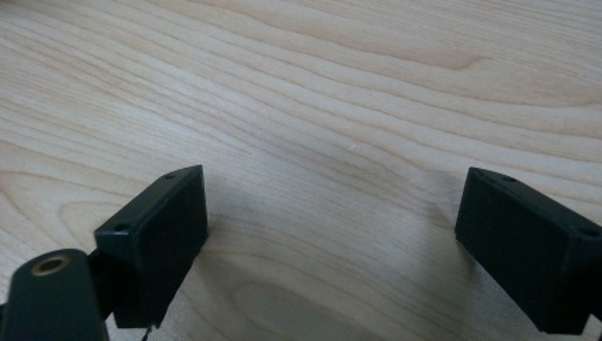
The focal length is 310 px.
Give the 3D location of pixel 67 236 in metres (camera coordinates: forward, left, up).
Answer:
(0.102, 0.078, -0.022)

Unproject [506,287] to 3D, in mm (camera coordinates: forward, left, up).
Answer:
(72, -49, -28)

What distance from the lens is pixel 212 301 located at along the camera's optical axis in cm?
9.3

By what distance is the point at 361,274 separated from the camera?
0.314 ft

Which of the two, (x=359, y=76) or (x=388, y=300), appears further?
(x=359, y=76)

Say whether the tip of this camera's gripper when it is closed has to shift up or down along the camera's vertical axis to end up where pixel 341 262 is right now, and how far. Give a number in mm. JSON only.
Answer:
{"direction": "down", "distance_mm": 23}

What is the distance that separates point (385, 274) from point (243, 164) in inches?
2.41

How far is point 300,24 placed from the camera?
0.483 ft

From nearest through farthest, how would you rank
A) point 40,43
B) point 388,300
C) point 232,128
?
point 388,300
point 232,128
point 40,43

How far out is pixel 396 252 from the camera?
3.89 inches

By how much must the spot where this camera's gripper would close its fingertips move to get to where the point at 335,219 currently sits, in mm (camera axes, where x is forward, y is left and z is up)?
(-9, -3, -10)

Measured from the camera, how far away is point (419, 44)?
0.462ft

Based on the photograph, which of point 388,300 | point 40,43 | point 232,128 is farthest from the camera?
point 40,43

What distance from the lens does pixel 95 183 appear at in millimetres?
110

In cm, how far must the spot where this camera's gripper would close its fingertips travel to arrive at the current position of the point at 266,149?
2.6

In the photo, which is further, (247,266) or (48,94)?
(48,94)

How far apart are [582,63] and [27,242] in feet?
0.75

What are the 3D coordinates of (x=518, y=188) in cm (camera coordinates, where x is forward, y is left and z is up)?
(7.3, -5.2, -0.4)

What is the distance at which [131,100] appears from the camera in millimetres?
127

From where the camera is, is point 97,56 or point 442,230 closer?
point 442,230

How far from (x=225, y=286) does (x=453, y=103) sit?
4.36 inches

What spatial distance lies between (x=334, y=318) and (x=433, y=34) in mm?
131

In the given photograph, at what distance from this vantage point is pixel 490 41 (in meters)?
0.14

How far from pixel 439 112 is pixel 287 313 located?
94 millimetres

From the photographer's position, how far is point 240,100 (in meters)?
0.13

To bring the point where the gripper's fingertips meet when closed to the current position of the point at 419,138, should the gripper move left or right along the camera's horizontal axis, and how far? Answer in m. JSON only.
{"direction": "right", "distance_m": 0.037}

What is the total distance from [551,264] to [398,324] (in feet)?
0.15
